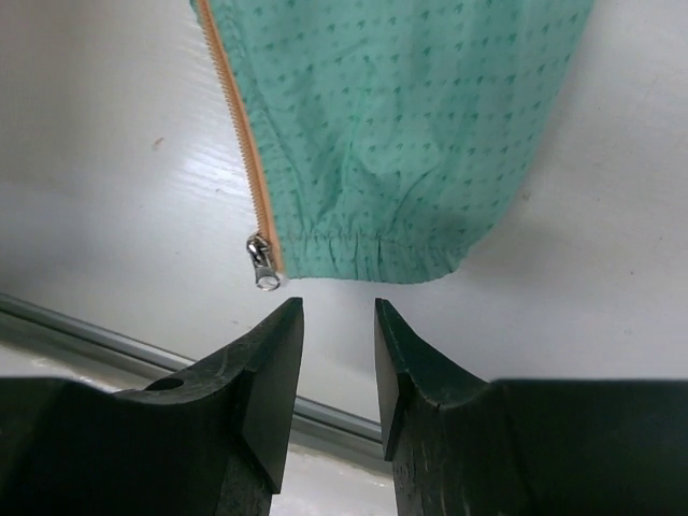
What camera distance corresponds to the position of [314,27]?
0.13 m

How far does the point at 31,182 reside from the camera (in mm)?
187

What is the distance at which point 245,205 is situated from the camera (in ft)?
0.58

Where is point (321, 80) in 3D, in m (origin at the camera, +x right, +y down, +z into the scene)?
(-0.010, -0.056, 0.134)

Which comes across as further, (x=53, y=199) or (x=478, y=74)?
(x=53, y=199)

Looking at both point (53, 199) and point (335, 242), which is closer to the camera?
point (335, 242)

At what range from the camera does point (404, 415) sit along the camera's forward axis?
0.08 m

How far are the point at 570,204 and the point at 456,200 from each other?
0.05 m

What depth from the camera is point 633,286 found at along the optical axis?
16.8 cm

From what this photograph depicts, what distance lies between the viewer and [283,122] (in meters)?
0.14

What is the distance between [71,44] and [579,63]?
18.3 centimetres

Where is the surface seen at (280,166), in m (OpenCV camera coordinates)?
(-0.027, -0.032, 0.152)

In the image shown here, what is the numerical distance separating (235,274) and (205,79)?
0.08m

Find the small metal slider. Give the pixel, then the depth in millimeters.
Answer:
(261, 258), 179 millimeters

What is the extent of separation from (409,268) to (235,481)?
105 mm

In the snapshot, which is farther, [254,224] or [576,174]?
[254,224]

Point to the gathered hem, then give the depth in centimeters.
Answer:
[366, 258], 16.3 centimeters

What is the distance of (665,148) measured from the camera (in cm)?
14.5

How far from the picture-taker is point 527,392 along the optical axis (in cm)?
3.4
